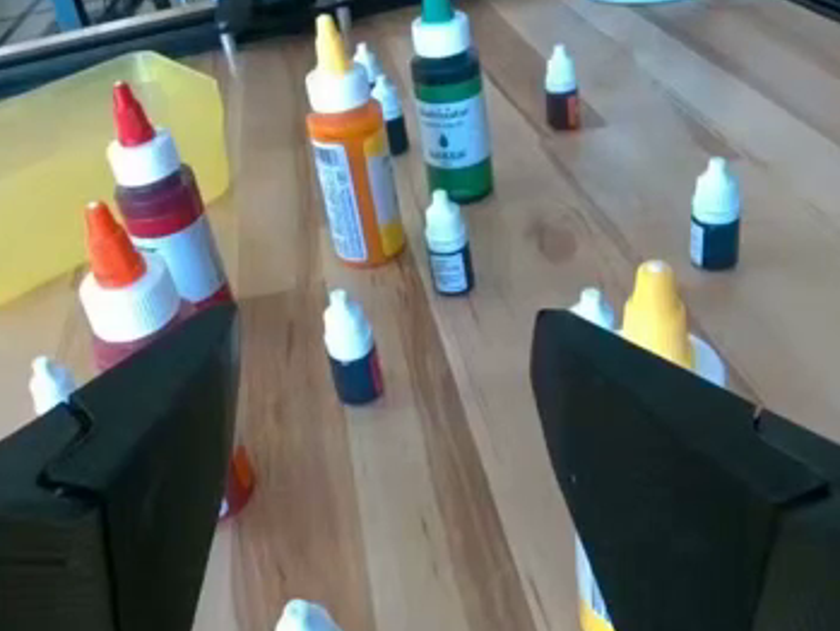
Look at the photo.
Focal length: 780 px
If a photographer sorted just the orange cap @ x=119, y=266 and the orange bottle @ x=350, y=136 into near and far layers, would the orange bottle @ x=350, y=136 go in the background or the foreground?
Answer: the background
Pulling the taller red bottle @ x=162, y=213 toward the side edge of the photo it's farthest from: left or right?
Answer: right
If the gripper visits the taller red bottle @ x=162, y=213 and then comes home, is the outward part of the trip rightward as seen from the wrist camera?
Answer: no
To pan the camera from the orange cap @ x=119, y=266 toward the orange bottle @ x=350, y=136, which way should it not turn, left or right?
Answer: left
With the camera held level facing south, which way from centre lies the orange cap @ x=119, y=266, east or west?
Answer: east
